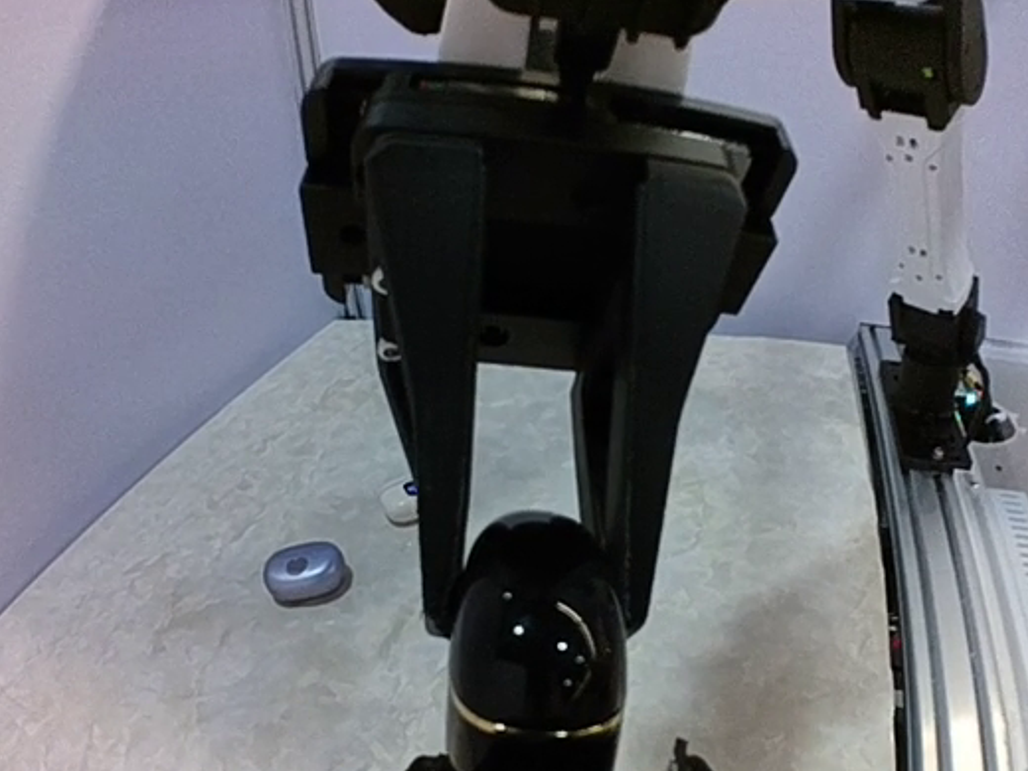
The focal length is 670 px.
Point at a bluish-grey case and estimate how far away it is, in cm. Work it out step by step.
Location: (307, 572)
Endpoints: (300, 543), (313, 606)
Size in pixels = sqrt((313 - 300)^2 + (606 - 543)^2) = 64 px
Physical size ≈ 4.7 cm
Depth = focal length * physical size / size in pixels = 670 * 4.7 / 64 = 49.2 cm
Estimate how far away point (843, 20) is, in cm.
34.5
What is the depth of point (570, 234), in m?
0.132
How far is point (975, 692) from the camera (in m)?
0.343
